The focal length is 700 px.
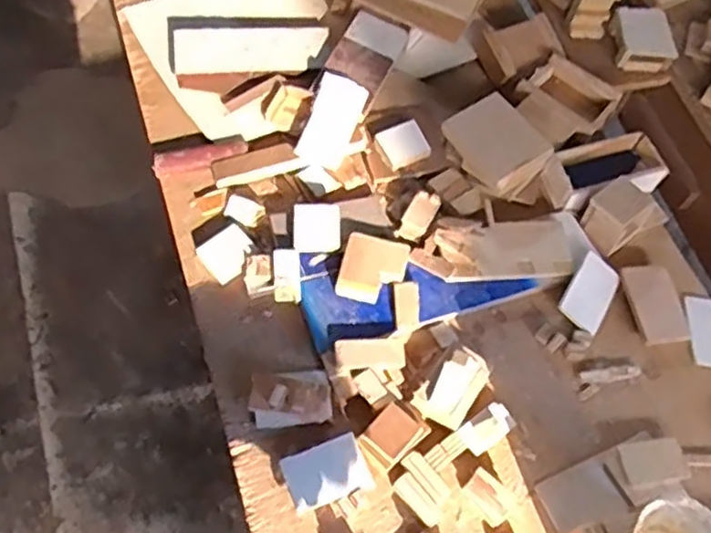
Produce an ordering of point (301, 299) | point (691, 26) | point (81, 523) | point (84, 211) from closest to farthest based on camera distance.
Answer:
point (301, 299), point (691, 26), point (81, 523), point (84, 211)

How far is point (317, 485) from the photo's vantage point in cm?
61.8

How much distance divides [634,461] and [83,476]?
106.6 centimetres

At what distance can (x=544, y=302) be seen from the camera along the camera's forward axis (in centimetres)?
72.5

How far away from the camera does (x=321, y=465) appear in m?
0.626

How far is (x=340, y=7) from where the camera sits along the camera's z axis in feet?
2.917

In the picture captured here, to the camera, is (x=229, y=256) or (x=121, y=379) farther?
(x=121, y=379)

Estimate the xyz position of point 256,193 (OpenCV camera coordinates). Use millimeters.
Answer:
(-109, -81, 771)

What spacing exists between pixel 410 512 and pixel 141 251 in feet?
3.713

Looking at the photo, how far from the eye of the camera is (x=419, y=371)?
677 millimetres

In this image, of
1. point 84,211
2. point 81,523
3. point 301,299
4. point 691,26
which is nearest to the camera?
point 301,299

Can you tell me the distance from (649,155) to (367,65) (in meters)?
0.346

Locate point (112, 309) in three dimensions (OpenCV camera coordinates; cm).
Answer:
(-52.1, 9.3, 151.4)

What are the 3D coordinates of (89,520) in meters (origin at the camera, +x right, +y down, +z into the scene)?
(-0.493, 0.472, 1.310)

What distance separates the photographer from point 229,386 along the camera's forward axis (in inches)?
26.44

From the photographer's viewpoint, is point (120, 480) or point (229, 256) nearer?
point (229, 256)

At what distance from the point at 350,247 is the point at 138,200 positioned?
1.118 metres

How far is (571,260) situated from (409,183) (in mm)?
195

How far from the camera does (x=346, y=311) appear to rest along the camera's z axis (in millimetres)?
694

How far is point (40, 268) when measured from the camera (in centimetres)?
153.4

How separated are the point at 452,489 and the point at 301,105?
1.443 ft

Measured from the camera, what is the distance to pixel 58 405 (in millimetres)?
1392

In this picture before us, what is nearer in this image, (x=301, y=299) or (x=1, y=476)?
(x=301, y=299)
